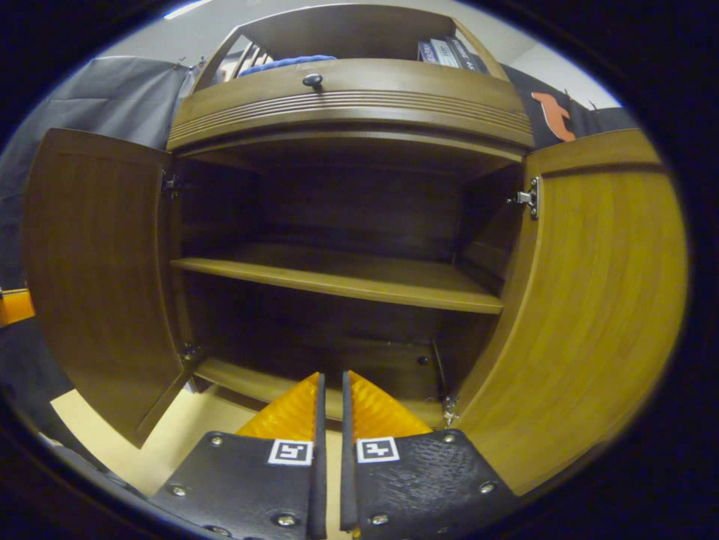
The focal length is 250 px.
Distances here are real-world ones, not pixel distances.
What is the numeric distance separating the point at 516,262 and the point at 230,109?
0.46 meters

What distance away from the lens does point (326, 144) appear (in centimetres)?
29.1

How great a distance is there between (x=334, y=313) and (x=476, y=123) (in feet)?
2.04

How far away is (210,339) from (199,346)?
0.04 metres

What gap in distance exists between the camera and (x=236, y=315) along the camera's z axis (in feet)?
1.83

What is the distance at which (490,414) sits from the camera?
221 mm

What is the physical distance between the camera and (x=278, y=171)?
1.819ft

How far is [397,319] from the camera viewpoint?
0.67 metres

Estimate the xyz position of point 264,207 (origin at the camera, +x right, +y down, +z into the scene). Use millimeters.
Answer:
(-253, -194, 584)

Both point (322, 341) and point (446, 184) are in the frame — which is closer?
point (446, 184)

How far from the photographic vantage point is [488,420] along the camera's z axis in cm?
21.9

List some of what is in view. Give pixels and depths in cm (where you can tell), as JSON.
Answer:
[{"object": "dark knob", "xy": [313, 79]}, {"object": "wooden shoe cabinet", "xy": [337, 112], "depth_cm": 22.6}, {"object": "bare shelf", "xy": [337, 279], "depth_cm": 32.0}]

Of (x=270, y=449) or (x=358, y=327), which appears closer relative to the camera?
(x=270, y=449)

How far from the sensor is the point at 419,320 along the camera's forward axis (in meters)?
0.67

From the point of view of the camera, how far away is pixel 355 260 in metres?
0.46

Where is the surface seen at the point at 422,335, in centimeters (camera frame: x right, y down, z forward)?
(19.3, 22.2, 68.0)

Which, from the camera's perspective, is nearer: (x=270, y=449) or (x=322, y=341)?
(x=270, y=449)

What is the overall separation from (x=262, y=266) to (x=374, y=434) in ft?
1.05
